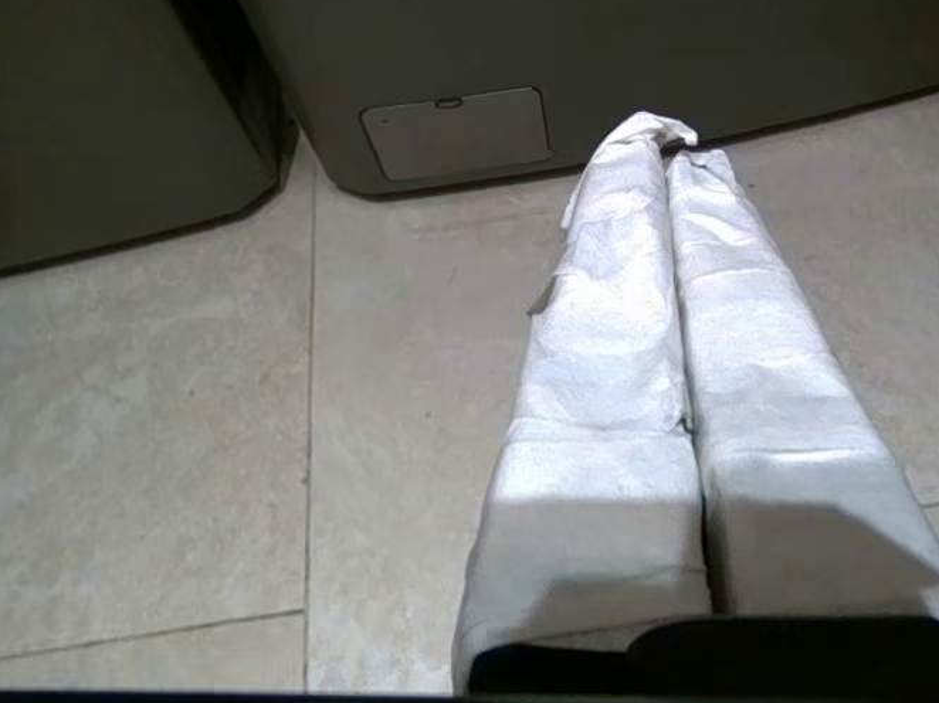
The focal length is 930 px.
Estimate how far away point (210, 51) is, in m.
0.782
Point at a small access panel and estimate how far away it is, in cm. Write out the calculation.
Location: (454, 132)
Edge pixels: (373, 151), (545, 127)
Apparent size = sqrt((545 - 373)^2 + (151 - 127)^2) = 174 px
Actual size ≈ 16.0 cm
Distance = focal length * actual size / apparent size = 930 * 16.0 / 174 = 85.5 cm
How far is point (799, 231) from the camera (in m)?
0.892
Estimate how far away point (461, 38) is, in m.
0.755
